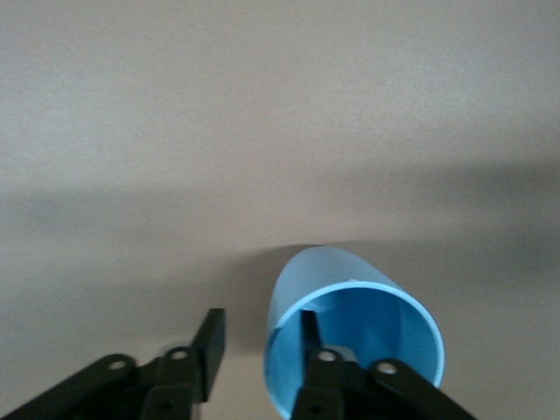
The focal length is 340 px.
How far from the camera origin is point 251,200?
233 mm

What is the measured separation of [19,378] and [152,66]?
246mm

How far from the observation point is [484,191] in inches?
9.27

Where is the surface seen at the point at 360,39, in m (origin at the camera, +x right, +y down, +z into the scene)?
(0.050, -0.112, 0.216)

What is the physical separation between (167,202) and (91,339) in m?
0.12

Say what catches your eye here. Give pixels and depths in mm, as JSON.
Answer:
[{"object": "blue cup", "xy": [350, 338], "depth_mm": 212}]

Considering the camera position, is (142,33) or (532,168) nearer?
(142,33)

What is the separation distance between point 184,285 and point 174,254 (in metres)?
0.02

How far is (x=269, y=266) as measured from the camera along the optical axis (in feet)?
0.79

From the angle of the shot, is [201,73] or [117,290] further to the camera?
[117,290]

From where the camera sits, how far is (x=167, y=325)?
247 millimetres

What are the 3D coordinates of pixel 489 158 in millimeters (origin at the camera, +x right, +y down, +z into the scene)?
(142, -38, 232)

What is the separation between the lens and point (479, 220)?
23.9 cm

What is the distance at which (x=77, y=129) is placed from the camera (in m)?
0.22

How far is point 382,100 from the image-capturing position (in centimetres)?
22.3

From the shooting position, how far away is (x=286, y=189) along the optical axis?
0.23 metres

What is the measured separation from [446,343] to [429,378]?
0.13 metres

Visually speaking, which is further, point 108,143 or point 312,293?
point 108,143
